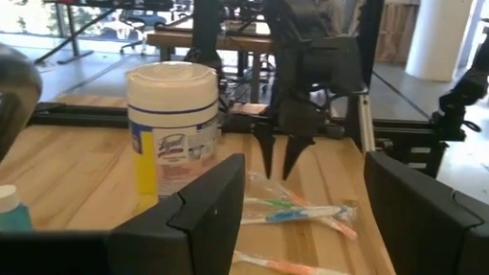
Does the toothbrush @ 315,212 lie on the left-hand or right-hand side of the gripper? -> right
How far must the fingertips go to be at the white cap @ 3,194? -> 38.5 cm
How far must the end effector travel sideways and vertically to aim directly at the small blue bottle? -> left by 30.8 cm; down by 17.0 cm
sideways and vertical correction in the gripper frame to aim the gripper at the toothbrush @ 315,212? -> right by 4.0 cm; down by 24.7 cm
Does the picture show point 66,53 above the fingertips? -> yes
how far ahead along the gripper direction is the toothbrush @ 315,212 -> 27.8 cm
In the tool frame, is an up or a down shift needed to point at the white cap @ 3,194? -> down
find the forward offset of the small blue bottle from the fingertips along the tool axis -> 17.8 cm
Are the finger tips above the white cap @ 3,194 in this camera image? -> yes
